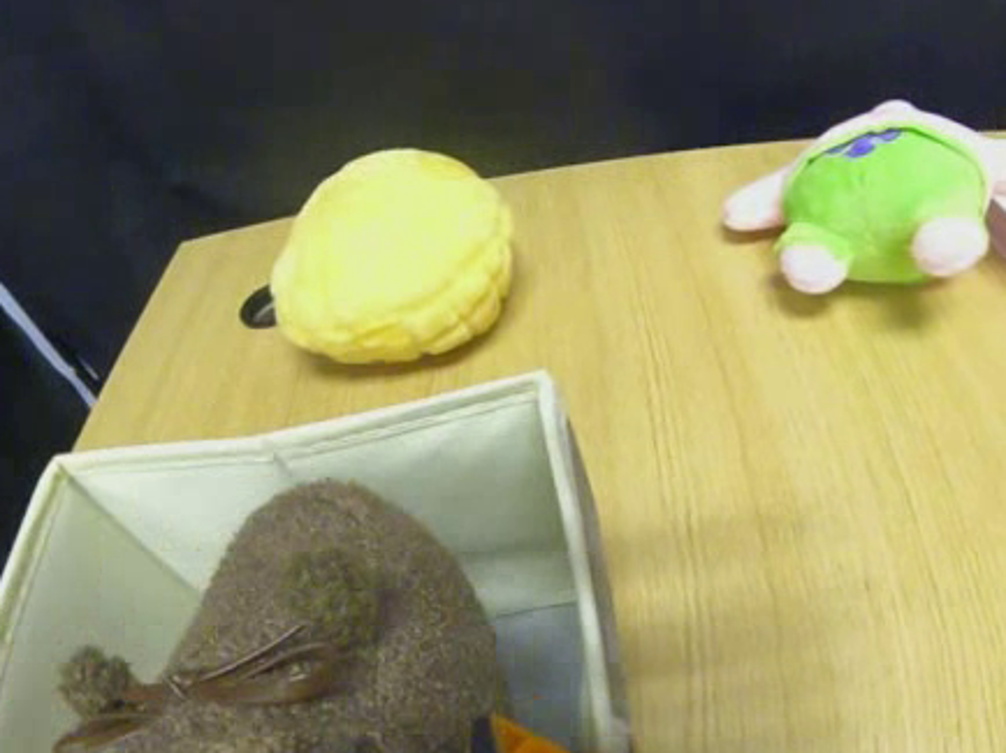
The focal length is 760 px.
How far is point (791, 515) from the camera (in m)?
0.345
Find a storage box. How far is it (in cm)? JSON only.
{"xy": [462, 457], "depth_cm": 25.3}
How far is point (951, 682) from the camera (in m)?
0.252
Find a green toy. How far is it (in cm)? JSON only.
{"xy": [895, 179], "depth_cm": 34.8}
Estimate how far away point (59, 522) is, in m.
0.258
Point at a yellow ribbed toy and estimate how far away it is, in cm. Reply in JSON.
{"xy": [390, 272], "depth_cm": 43.6}
